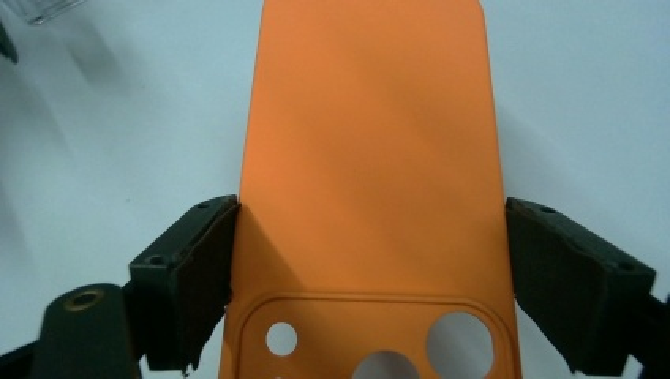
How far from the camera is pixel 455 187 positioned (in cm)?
8.5

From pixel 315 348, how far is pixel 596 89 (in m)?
0.20

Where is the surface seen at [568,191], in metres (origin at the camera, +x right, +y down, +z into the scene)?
(0.111, 0.001, 0.162)

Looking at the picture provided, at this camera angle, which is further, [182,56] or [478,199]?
[182,56]

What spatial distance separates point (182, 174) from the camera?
0.606 ft

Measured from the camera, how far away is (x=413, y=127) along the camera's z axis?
0.09 m

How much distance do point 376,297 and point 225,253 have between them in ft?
0.12

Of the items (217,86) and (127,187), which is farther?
(217,86)

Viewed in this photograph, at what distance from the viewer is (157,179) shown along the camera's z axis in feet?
0.61

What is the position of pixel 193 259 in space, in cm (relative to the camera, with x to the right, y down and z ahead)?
(-2.6, 1.3, 6.2)

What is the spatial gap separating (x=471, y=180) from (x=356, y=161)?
2.9 cm

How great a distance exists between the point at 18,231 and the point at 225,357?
7.12 inches

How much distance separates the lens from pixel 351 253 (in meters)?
0.08

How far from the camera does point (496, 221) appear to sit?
82mm

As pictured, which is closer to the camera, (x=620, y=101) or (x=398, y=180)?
(x=398, y=180)

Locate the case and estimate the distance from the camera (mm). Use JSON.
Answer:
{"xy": [372, 149], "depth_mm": 88}

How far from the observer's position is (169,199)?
18.0 cm

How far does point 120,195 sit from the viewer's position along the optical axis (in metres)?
0.18
